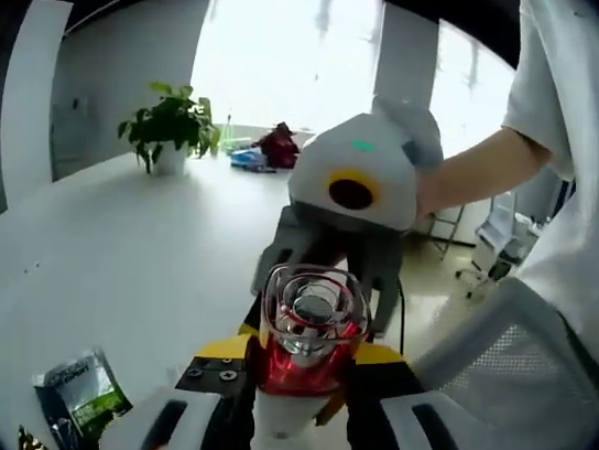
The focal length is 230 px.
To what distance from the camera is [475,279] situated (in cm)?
190.4

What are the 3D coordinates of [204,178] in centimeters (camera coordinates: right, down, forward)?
(-33.0, -16.5, 75.3)

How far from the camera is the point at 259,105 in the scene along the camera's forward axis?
2055 millimetres

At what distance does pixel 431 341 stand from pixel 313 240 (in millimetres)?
1550

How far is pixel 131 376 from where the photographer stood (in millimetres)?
149

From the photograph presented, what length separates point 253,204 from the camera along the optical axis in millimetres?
593

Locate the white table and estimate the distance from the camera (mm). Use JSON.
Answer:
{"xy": [107, 257], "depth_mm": 296}

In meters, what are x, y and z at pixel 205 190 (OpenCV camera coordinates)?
(-0.276, -0.104, 0.641)

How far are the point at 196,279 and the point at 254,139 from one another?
208.5 cm

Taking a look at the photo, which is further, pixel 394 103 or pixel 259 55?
pixel 259 55

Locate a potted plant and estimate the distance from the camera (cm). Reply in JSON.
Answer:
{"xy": [171, 126], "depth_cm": 65.1}

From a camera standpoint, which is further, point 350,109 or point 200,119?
point 350,109

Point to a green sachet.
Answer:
[83,396]

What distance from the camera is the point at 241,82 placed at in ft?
6.359

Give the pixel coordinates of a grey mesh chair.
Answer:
(492, 381)

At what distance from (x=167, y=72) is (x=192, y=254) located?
244.9 cm

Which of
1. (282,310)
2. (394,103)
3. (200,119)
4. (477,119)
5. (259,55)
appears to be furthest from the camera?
(477,119)

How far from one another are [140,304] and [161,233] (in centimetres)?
19.3

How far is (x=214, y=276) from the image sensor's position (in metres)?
0.321

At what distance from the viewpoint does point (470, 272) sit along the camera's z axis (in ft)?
6.567

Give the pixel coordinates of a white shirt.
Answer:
[591,214]

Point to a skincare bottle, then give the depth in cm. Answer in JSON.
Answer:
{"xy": [311, 334], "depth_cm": 8.1}

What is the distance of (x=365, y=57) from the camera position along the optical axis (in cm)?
184.2
